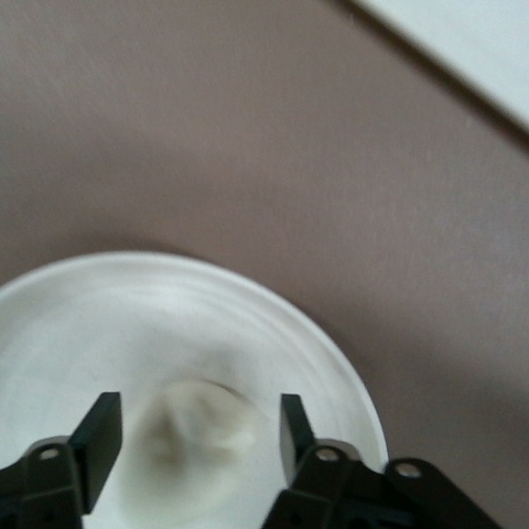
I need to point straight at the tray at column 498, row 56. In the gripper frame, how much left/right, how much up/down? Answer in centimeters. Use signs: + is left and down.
-11.4, -14.3
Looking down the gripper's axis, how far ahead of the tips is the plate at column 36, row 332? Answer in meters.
0.018
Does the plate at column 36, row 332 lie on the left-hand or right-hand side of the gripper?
left
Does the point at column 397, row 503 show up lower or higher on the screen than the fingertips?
lower
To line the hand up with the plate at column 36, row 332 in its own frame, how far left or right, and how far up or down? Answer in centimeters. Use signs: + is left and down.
6.9, -3.4
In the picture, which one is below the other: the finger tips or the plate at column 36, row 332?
the finger tips
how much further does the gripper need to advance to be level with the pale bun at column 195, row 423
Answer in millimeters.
28
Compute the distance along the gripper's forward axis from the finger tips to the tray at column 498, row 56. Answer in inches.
0.4
